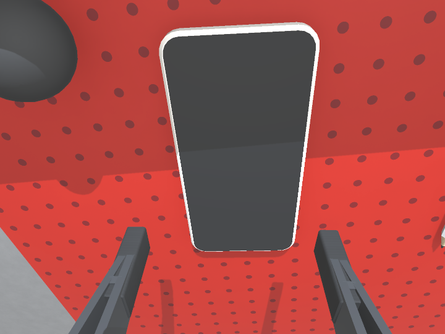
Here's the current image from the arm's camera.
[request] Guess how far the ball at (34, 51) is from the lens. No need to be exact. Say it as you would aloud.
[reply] One hundred eleven millimetres
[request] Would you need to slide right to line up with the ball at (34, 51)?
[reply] No
